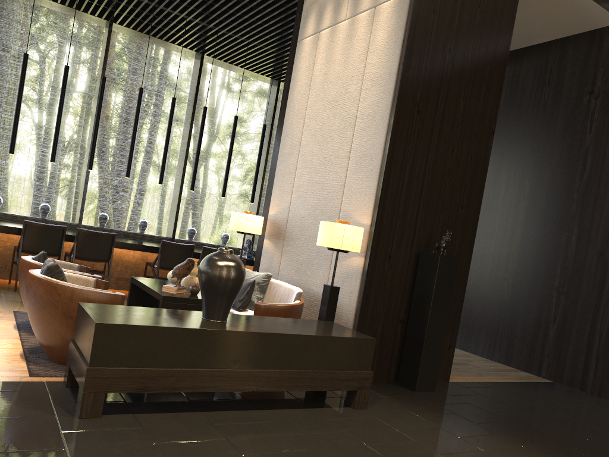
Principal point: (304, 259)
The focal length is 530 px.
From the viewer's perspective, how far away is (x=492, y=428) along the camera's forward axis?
3.86 m

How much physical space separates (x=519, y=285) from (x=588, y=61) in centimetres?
279

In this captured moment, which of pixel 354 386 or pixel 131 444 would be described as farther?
pixel 354 386

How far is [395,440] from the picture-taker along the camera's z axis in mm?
3263

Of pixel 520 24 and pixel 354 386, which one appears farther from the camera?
pixel 520 24

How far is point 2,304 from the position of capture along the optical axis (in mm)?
5248

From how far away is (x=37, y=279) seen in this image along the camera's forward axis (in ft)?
11.6

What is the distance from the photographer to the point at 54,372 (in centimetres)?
346

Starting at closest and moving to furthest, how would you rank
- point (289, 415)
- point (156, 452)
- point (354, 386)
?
point (156, 452)
point (289, 415)
point (354, 386)

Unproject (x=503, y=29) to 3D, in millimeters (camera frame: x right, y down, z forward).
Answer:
(1885, -2181, 4989)

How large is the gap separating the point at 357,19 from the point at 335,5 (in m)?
0.53

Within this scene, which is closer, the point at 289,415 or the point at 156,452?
the point at 156,452

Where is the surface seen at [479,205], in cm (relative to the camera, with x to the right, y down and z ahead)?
(169, -52, 510)

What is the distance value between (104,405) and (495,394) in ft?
11.7

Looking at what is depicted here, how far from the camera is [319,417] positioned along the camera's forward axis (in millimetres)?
3456

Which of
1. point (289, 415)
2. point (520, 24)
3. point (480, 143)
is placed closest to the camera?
point (289, 415)

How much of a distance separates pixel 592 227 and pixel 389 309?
2952 millimetres

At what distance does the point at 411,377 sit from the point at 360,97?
2.59 meters

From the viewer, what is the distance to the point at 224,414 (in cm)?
321

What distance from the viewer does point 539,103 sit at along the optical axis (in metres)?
6.76

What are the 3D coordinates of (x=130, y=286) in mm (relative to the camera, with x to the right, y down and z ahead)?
(-1646, 254, 4983)

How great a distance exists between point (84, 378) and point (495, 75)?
14.5ft

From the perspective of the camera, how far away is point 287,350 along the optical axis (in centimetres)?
342
